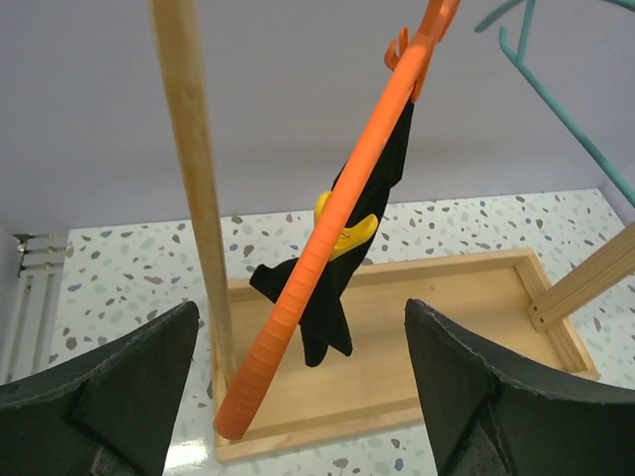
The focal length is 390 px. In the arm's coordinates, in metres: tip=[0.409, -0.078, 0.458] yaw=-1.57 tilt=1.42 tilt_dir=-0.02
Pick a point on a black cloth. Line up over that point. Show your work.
Black cloth: pixel (322, 322)
Going straight down, the gripper lands at: (302, 305)
Offset right in the image ≈ 0.029 m
Offset up in the image ≈ 0.048 m (measured parallel to the ground, though from here the point appears below the landing spot)
Image right, in the arm's axes = (cos(yaw), sin(yaw)) = (cos(-1.57), sin(-1.57)) = (0.001, -1.000)
Image up, in the arm's axes = (-sin(yaw), cos(yaw)) = (1.000, 0.001)
Move = offset right × image right + offset up × image up = 0.029 × (0.001, -1.000) + 0.048 × (1.000, 0.001) = (0.048, -0.029) m
Target = tip + move = (0.409, -0.078) + (0.048, -0.029) = (0.457, -0.107) m
Distance to move = √(0.048² + (-0.029)²) = 0.056 m
Lined up to begin with (within 0.02 m)? 0.056 ≥ 0.02, so no
